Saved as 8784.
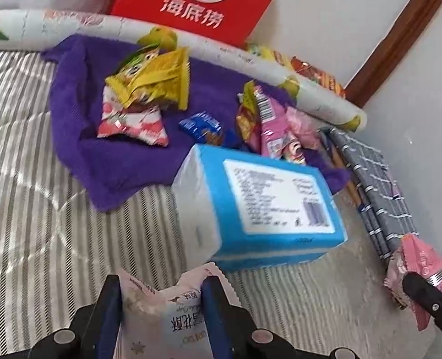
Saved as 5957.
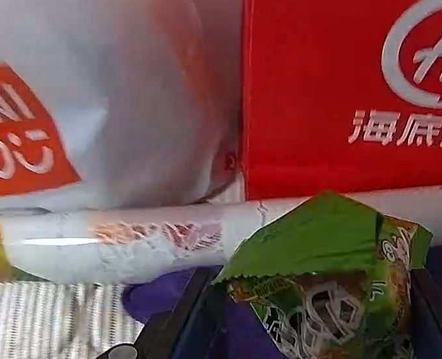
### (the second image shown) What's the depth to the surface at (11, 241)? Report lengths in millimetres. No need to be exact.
231

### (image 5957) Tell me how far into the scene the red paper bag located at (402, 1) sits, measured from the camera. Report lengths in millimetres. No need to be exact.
164

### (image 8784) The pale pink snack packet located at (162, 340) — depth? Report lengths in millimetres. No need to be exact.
108

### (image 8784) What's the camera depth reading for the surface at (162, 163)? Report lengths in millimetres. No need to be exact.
227

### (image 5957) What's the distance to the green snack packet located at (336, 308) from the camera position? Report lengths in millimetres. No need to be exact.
89

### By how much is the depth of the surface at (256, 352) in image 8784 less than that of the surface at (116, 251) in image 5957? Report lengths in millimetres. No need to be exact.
163

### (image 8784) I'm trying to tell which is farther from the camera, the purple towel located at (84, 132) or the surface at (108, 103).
surface at (108, 103)

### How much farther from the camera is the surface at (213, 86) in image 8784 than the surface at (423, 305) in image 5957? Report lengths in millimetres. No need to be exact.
327

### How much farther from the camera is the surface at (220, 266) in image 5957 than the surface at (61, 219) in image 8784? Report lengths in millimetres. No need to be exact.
46

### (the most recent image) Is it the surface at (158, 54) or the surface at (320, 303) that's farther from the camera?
surface at (158, 54)

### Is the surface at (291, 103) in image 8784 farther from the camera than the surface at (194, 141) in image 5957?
Yes.

